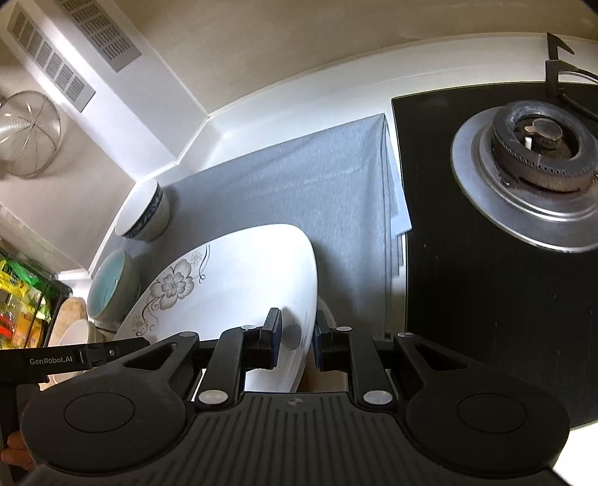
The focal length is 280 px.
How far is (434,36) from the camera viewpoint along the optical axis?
1.016 ft

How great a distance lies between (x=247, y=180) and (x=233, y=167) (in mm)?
57

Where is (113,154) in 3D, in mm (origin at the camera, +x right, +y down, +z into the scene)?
(-377, -194, 449)

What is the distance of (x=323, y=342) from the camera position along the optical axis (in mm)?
96

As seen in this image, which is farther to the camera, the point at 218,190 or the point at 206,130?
the point at 206,130

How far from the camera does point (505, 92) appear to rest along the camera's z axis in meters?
0.257

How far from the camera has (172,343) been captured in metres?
0.082

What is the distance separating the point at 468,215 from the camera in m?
0.204

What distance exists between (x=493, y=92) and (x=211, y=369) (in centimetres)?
43.3

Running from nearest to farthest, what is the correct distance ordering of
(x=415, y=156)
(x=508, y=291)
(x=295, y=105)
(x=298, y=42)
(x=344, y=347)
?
1. (x=344, y=347)
2. (x=508, y=291)
3. (x=415, y=156)
4. (x=298, y=42)
5. (x=295, y=105)

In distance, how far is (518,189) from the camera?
0.181 metres

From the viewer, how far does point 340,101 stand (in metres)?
0.411

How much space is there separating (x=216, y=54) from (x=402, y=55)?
0.325 m

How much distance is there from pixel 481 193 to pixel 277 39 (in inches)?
15.69

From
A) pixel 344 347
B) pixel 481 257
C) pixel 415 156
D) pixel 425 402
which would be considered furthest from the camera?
pixel 415 156

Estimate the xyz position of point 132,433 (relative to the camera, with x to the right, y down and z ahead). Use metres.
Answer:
(-0.033, 0.036, 0.039)

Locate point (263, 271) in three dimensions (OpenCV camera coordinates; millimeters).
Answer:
(-24, 15, 188)

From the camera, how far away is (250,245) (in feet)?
0.673

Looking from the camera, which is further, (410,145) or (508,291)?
(410,145)

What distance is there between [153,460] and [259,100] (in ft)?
1.793

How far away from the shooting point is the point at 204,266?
0.220m

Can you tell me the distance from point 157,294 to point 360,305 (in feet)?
0.571

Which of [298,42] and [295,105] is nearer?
[298,42]
